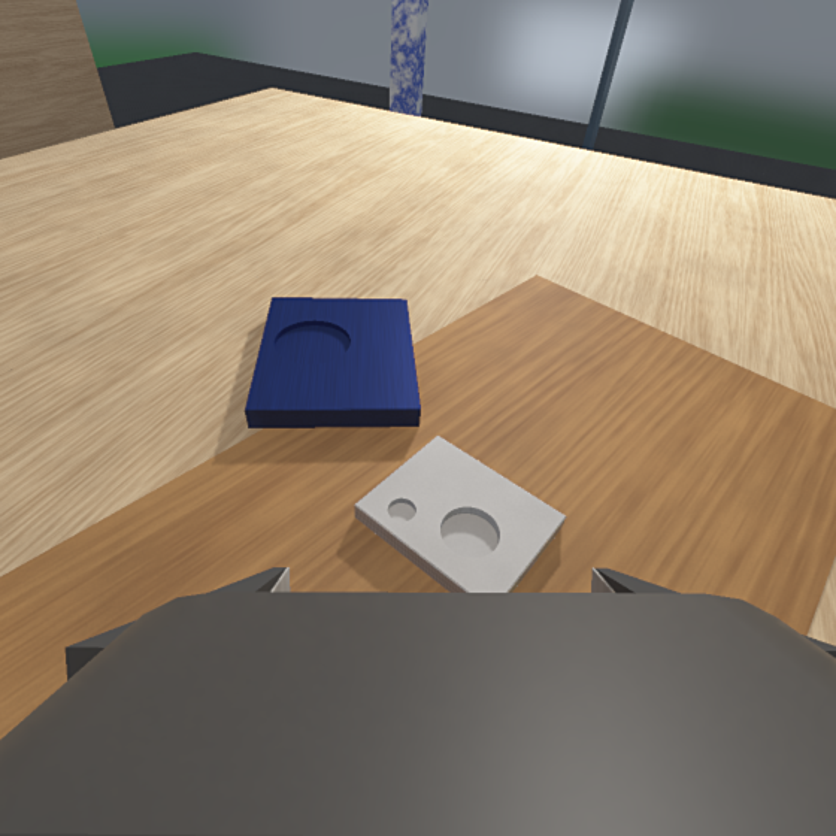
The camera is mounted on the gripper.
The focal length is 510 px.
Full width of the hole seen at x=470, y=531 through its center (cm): 2.3 cm
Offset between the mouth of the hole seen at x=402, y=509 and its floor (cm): 0.3 cm
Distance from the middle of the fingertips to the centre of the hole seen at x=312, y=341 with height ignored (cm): 16.0 cm
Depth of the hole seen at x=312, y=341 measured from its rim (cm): 0.3 cm
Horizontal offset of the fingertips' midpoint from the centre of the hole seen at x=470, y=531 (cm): 3.8 cm
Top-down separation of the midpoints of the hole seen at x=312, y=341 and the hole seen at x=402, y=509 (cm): 11.5 cm
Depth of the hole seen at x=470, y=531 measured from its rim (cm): 0.4 cm
